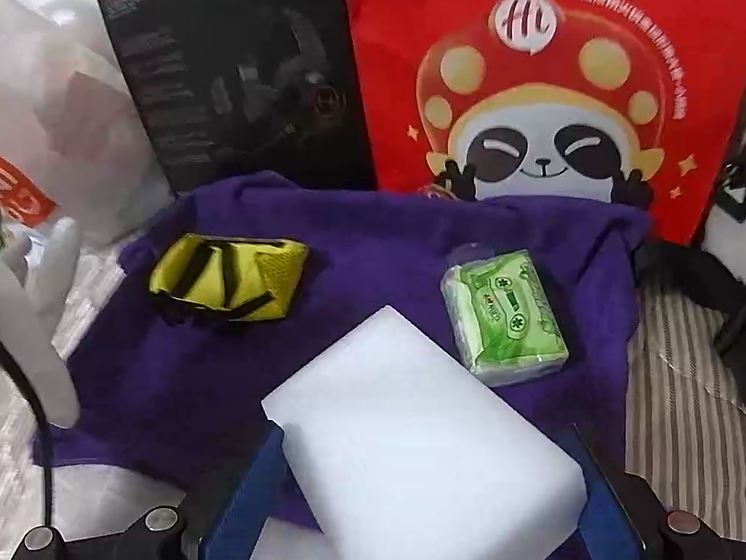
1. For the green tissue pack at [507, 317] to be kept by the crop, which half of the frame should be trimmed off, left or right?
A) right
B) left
B
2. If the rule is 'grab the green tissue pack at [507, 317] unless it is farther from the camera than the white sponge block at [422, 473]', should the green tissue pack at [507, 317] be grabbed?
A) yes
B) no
B
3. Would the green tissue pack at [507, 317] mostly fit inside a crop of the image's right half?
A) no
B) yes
B
